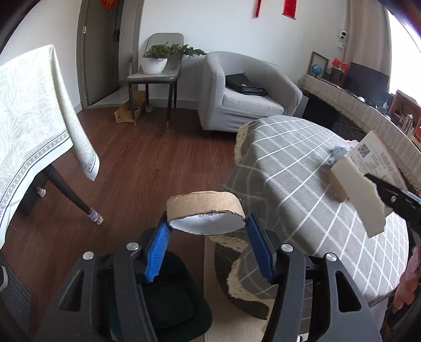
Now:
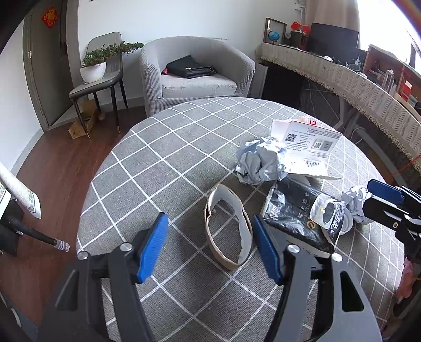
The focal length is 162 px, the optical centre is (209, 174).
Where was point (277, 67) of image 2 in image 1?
[317, 99]
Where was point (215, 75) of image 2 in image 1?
[265, 96]
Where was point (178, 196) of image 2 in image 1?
[310, 163]
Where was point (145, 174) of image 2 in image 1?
[289, 149]
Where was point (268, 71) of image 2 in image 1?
[308, 102]
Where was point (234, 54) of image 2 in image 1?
[285, 82]
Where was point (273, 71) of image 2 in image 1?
[313, 102]
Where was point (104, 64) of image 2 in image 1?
[166, 60]
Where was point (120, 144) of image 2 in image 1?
[261, 128]
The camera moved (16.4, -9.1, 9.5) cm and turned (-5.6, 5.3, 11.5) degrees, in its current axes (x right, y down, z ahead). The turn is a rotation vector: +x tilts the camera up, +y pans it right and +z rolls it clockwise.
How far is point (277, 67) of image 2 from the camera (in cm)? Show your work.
Same point in image 1: (317, 99)
Lens distortion: too large to triangulate
Estimated depth ≈ 110.8 cm
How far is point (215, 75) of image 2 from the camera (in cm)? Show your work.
Same point in image 1: (265, 96)
Lens distortion: too large to triangulate
Estimated depth ≈ 101.8 cm
